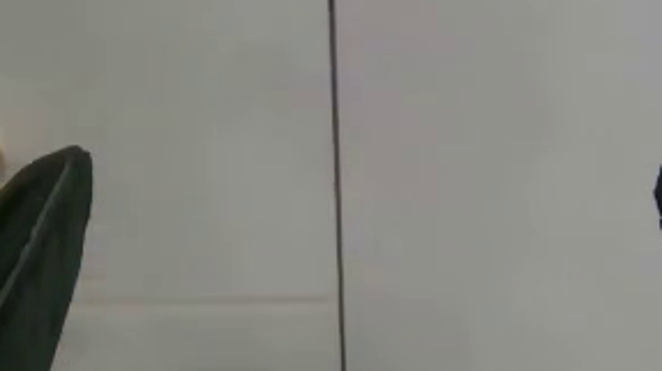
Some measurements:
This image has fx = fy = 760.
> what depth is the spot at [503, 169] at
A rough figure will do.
380 millimeters
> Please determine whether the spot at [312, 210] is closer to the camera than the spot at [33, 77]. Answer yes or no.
no
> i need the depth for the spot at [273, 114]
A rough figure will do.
348 millimeters
